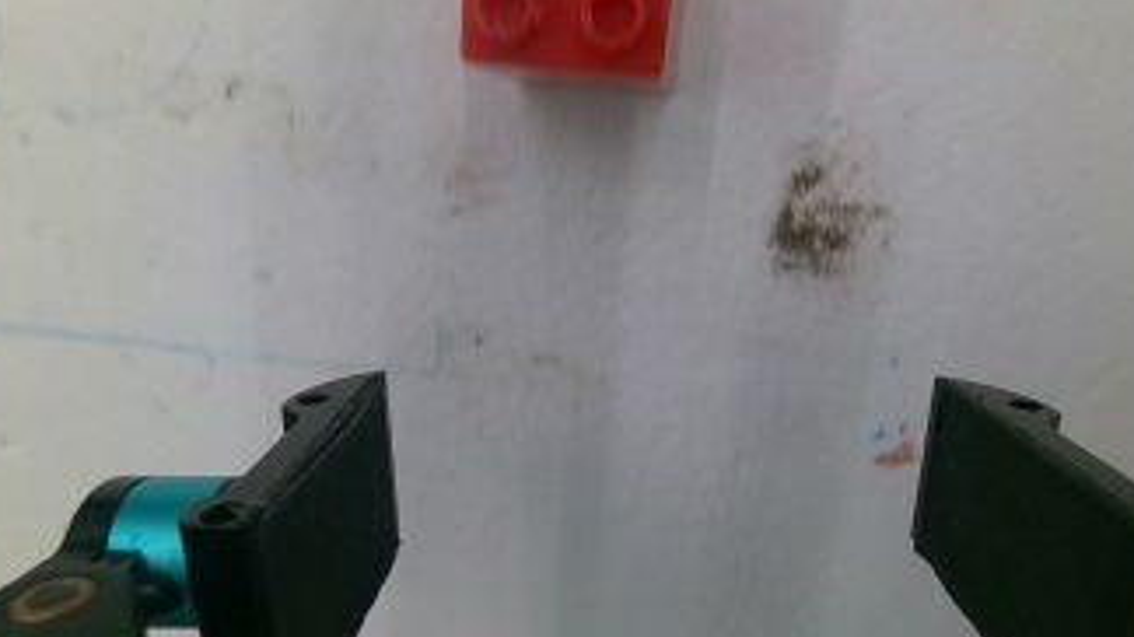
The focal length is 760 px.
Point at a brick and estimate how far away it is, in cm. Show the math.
Pixel: (572, 22)
Endpoints: (463, 24), (670, 24)
Apparent size = 670 - 463 = 207 px
True size ≈ 3.0 cm
Distance from the camera = focal length * true size / apparent size = 760 * 3.0 / 207 = 11.0 cm
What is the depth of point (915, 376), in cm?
15.8
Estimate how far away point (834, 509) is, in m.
0.170
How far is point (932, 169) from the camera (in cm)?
14.6
